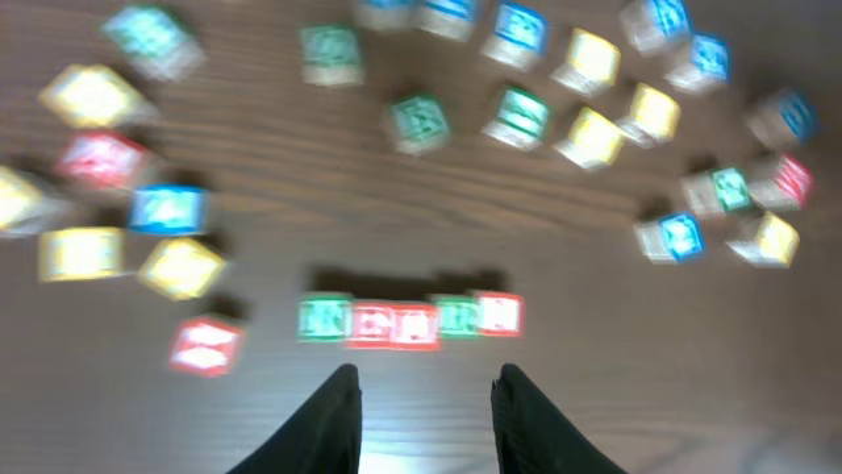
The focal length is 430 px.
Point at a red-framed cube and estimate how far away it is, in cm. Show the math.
Pixel: (501, 304)
Edge pixels: (499, 292), (499, 336)
Span in pixels = 336 - 292 = 44 px
True span ≈ 3.1 cm
Depth = focal length × true span / span in pixels = 430 × 3.1 / 44 = 30.3 cm
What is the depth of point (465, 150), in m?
0.339
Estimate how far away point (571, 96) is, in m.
0.359
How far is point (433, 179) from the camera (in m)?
0.333
